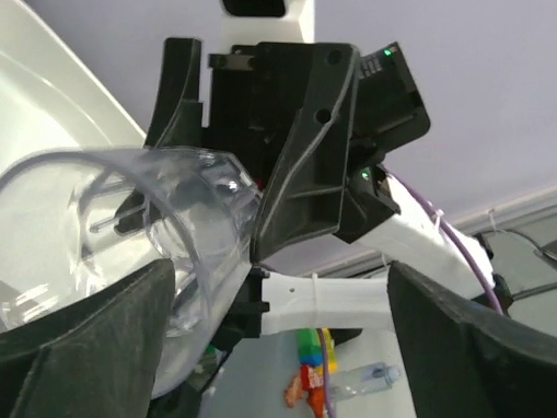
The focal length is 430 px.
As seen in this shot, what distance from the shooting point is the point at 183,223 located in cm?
13.8

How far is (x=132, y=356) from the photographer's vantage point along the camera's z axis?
11.1 cm

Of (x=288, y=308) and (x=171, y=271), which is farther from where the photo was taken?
(x=288, y=308)

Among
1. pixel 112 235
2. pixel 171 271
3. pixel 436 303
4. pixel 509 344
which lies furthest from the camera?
pixel 112 235

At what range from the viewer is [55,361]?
74 mm

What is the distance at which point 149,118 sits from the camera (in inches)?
27.48

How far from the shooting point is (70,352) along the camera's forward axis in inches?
3.12

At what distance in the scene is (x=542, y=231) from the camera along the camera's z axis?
78.5 centimetres

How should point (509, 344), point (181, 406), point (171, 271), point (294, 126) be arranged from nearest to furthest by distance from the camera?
point (509, 344), point (171, 271), point (294, 126), point (181, 406)

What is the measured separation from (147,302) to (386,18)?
1.907 feet

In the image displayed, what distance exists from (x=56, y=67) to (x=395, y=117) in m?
0.394

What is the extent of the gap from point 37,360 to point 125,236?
11.9 cm

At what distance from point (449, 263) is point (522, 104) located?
0.365m

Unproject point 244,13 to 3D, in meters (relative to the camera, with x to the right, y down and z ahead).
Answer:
(-0.020, -0.117, 0.260)

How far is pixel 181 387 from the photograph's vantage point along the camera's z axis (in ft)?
1.819

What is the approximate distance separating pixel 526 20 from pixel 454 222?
35.0cm

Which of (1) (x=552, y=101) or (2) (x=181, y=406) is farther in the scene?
(1) (x=552, y=101)

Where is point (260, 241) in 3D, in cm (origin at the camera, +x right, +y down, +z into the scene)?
(-0.7, 1.4, 18.1)

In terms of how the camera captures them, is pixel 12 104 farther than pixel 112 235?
Yes

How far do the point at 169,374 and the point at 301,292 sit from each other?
0.369 meters

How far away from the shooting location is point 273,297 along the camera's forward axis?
1.679 ft

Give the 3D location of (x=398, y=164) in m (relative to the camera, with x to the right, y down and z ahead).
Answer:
(0.204, -0.075, 0.726)

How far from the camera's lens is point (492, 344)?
77mm
